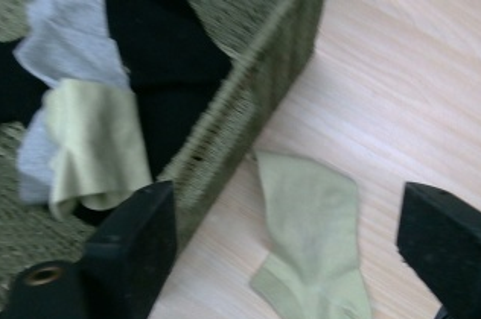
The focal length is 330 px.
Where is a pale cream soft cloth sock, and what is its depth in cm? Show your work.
Location: (98, 163)
Edge pixels: (95, 82), (101, 208)
Span in the image = √((101 - 95)² + (208 - 82)²) = 126 px
Actual span ≈ 9.1 cm
Distance from the camera = focal length × actual span / span in the image = 330 × 9.1 / 126 = 23.8 cm
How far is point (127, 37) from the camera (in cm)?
28.2
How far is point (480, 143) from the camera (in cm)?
26.6
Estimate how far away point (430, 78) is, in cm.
27.4
